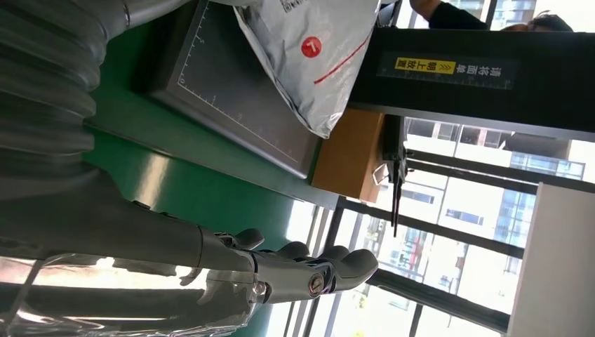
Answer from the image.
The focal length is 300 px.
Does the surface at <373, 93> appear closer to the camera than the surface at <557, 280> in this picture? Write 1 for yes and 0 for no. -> 1
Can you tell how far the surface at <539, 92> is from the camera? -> roughly 43.2 centimeters
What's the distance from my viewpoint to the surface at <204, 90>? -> roughly 31.1 centimeters
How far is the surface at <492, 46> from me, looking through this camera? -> roughly 46.8 centimeters
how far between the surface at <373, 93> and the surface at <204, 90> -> roughly 32.8 centimeters
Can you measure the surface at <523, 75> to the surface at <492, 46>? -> roughly 6.5 centimeters
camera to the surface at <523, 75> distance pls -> roughly 44.4 centimeters
